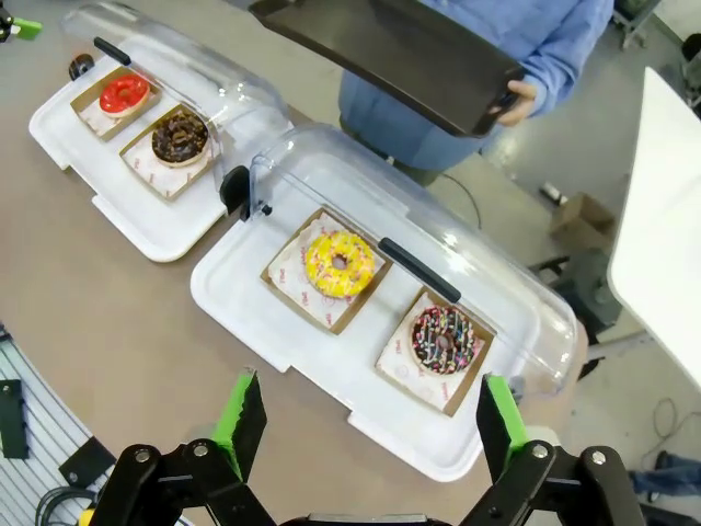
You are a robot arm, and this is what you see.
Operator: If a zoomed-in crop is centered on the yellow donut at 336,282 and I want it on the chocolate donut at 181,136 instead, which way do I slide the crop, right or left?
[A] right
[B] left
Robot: B
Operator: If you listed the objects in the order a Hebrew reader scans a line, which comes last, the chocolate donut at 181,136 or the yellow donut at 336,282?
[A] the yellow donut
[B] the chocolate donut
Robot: B
